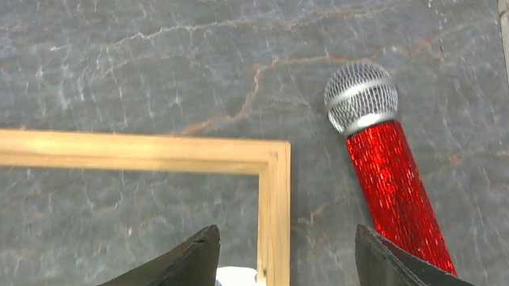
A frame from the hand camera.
What lateral offset separates the pane at x=57, y=228 from the gripper's fingertips? In inches, please. Digits only. Positive means right.

-6.1

How far ahead of the fingertips is the pane at x=57, y=228, measured along the gripper's pointing direction? In inches, please. Digits only.

1.8

